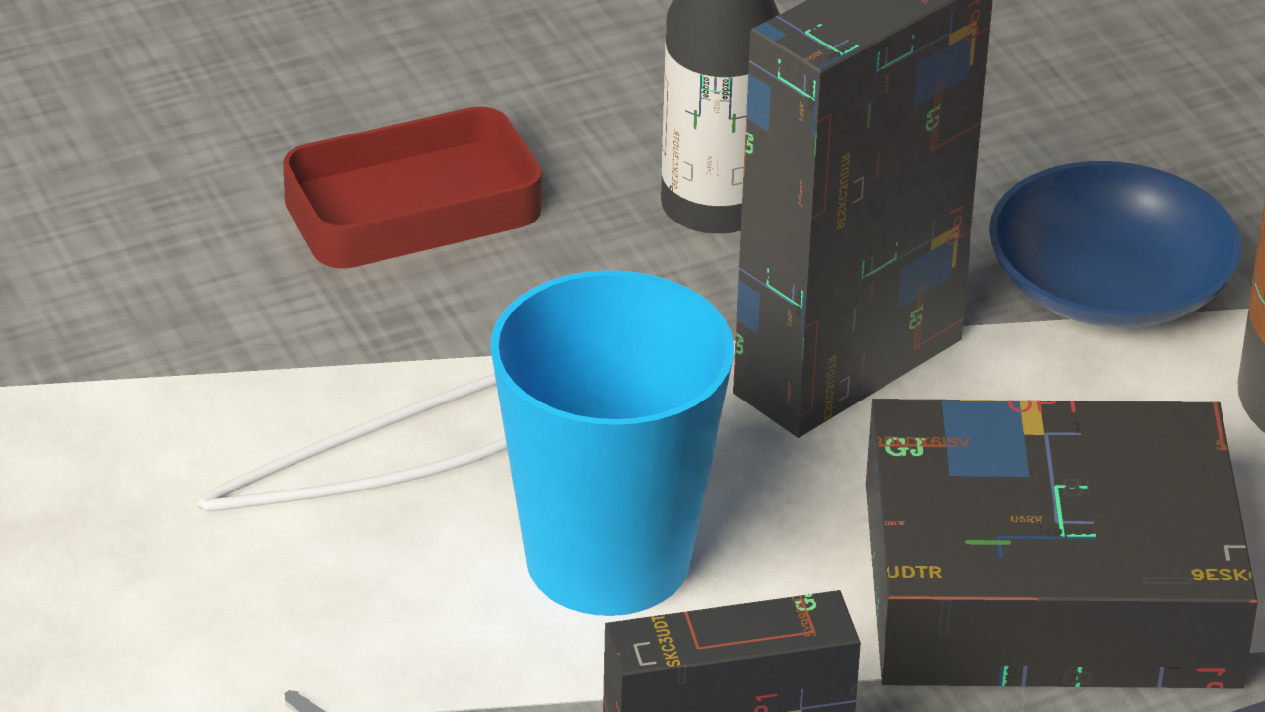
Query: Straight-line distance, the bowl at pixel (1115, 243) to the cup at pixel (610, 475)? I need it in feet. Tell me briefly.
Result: Best guess: 1.1 ft.
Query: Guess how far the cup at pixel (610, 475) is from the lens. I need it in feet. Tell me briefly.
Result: I'd estimate 4.8 ft.
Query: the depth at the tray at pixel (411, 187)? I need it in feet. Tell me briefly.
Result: Close to 5.6 ft.
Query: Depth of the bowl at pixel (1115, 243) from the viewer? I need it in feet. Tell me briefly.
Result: 5.5 ft from the camera.
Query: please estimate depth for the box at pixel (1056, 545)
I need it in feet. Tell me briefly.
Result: It's about 4.9 ft away.
